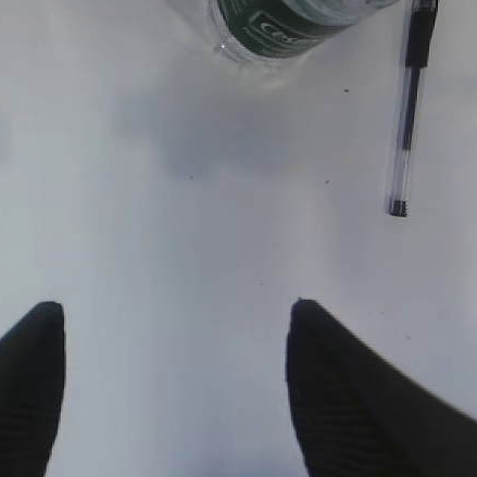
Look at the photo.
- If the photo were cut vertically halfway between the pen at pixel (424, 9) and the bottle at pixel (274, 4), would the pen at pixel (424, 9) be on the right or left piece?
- Right.
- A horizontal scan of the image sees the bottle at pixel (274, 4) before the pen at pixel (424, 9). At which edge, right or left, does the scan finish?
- Right.
